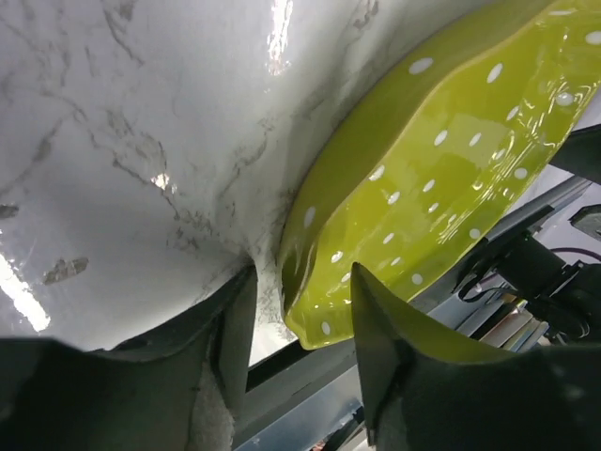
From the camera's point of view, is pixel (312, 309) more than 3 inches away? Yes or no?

Yes.

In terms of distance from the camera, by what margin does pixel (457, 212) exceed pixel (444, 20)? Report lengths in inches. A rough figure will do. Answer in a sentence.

Behind pixel (444, 20), at a greater camera distance, sits pixel (457, 212), by 5 inches.

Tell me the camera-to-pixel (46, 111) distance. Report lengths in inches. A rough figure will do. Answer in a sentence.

The estimated depth of pixel (46, 111) from the camera is 3 inches.

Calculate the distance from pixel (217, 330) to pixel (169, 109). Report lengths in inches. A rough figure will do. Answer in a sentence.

The distance of pixel (217, 330) from pixel (169, 109) is about 2 inches.

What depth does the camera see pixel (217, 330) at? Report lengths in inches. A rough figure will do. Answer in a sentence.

The camera is separated from pixel (217, 330) by 3 inches.

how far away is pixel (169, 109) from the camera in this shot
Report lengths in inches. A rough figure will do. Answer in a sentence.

The camera is separated from pixel (169, 109) by 3 inches.

